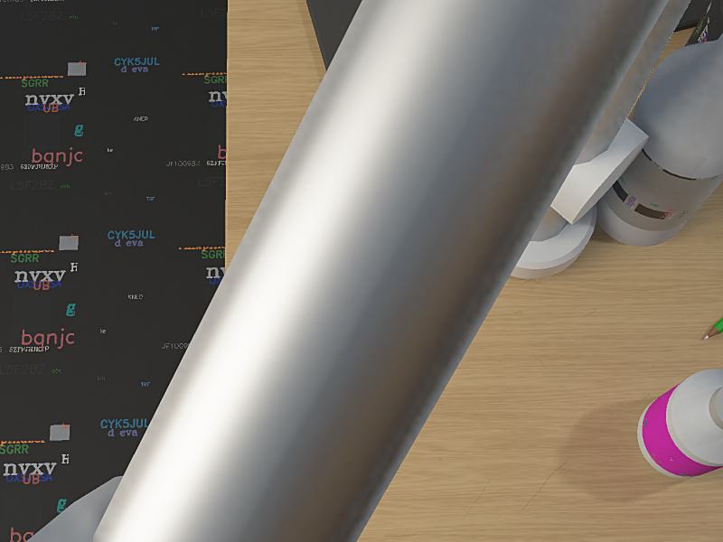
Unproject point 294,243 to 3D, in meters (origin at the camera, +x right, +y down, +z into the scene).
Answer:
(-0.013, -0.005, 0.232)

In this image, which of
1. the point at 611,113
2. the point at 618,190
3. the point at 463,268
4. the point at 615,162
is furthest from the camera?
the point at 618,190

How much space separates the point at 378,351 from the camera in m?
0.232

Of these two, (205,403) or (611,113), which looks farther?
(611,113)

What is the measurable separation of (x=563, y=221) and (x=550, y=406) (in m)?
0.138

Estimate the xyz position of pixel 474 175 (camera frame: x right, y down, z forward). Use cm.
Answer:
(2.1, -1.8, 22.1)

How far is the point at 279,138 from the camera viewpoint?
0.908 metres

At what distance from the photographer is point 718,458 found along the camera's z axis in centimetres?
74.3

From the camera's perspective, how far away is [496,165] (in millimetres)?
221

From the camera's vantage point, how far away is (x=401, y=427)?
24.5 centimetres

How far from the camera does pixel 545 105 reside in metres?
0.219

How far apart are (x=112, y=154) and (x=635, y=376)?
966 millimetres

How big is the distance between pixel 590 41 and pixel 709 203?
714 mm

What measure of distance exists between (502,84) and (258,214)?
6.0 cm

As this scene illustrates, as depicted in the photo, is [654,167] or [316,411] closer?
[316,411]

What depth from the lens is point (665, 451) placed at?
2.592 ft

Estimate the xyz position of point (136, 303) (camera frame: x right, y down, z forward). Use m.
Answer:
(-0.300, 0.044, 1.562)

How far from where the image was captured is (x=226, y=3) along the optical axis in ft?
5.519

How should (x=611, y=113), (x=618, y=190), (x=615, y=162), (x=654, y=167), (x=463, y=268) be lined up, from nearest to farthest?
(x=463, y=268) < (x=611, y=113) < (x=615, y=162) < (x=654, y=167) < (x=618, y=190)

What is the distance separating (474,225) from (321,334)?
3.7cm

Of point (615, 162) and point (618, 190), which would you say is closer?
point (615, 162)

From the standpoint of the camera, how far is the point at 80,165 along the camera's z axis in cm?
161.5

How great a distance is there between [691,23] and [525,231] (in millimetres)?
747
